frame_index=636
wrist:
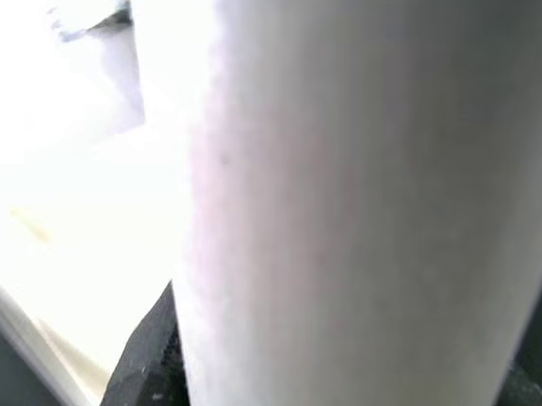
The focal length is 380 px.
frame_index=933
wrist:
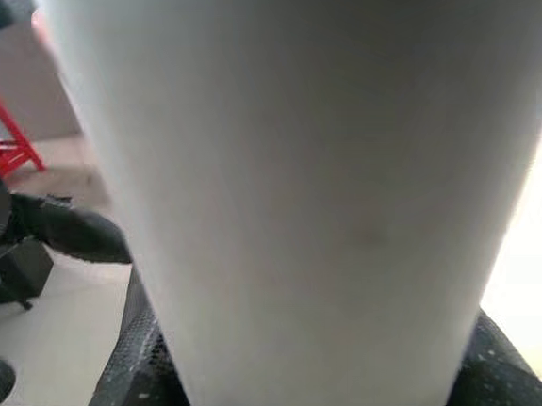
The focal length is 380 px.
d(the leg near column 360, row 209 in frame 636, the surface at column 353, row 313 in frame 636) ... 0.015 m
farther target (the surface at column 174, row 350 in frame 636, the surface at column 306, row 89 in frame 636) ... The surface at column 174, row 350 in frame 636
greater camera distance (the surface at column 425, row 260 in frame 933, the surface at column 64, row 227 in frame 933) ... The surface at column 64, row 227 in frame 933
